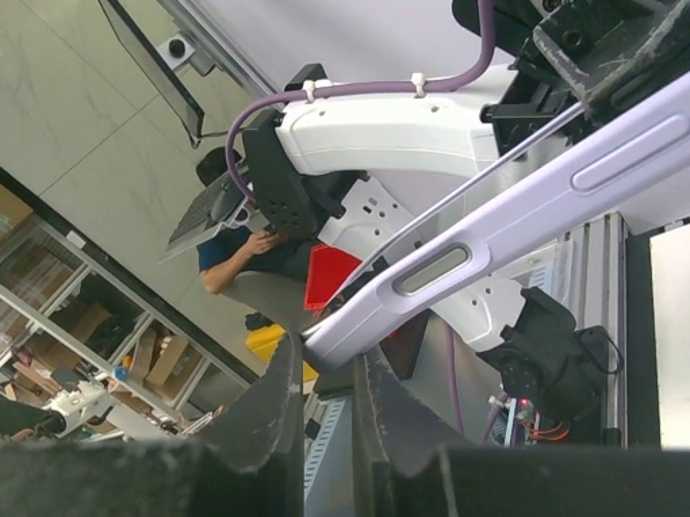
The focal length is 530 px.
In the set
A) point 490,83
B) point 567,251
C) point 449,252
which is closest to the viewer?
point 449,252

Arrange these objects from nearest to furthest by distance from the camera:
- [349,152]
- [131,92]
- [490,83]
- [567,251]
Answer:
[490,83] → [349,152] → [567,251] → [131,92]

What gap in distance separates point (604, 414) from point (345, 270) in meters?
0.52

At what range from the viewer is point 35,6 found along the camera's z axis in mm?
2759

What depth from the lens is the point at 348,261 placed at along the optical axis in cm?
95.8

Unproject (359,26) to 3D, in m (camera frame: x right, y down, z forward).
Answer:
(0.018, -0.300, 0.697)

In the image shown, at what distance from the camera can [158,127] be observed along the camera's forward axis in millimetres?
2925

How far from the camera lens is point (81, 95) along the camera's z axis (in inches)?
107.74

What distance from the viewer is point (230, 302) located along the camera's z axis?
2.87 m

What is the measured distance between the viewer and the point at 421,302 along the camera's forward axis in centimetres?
11.2

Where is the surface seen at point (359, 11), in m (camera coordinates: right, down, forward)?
(0.018, -0.313, 0.683)

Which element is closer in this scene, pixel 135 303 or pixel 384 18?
pixel 384 18

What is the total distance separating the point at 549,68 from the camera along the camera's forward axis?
0.28m

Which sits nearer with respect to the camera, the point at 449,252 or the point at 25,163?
the point at 449,252

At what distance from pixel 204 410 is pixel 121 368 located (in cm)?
54.1

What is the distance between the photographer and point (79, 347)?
2.46 m

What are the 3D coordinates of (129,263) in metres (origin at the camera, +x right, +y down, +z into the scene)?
(-1.079, 0.025, 2.618)

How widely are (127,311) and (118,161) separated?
781 mm

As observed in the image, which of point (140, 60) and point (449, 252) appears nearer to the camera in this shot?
point (449, 252)

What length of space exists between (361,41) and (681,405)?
1.835ft

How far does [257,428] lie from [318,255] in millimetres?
904

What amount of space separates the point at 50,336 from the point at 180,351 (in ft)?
2.04

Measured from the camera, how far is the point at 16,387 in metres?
2.70
